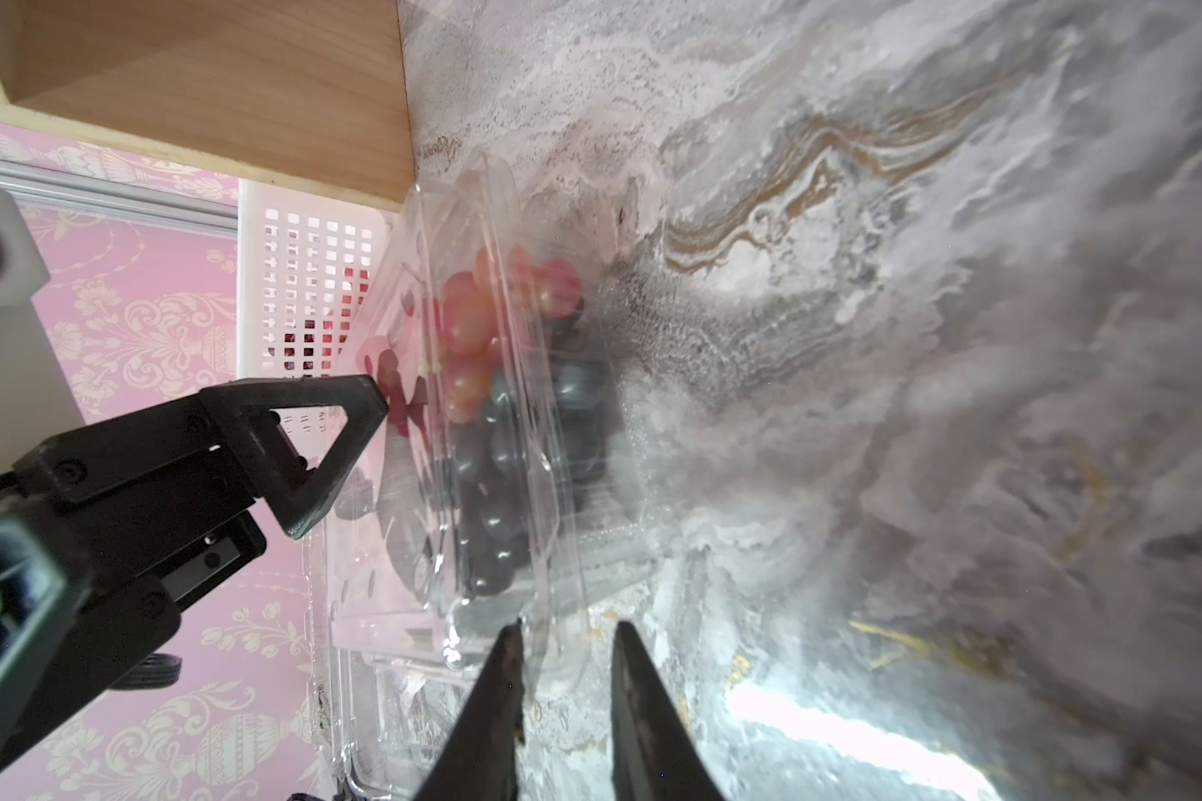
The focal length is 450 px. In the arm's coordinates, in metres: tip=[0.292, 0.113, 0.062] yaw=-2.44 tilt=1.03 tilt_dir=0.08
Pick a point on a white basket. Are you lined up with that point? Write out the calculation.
White basket: pixel (314, 243)
Spot straight below the gripper: (720, 593)
Offset right in the image ~ -0.307 m
Offset up in the image ~ 0.170 m
Image right, in the arm's axes = (cos(yaw), sin(yaw)) = (cos(-2.44), sin(-2.44)) = (-0.764, -0.645)
Image up, in the arm's axes = (-sin(yaw), cos(yaw)) = (0.645, -0.764)
Move = offset right * image right + offset up * image up = -0.307 * (-0.764, -0.645) + 0.170 * (0.645, -0.764) = (0.344, 0.068) m
Goal = tip + move = (0.292, 0.113) + (0.344, 0.068) = (0.636, 0.181) m
Distance to move = sqrt(0.344**2 + 0.068**2) = 0.351 m
Lined up (within 0.02 m)? 0.351 >= 0.02, so no
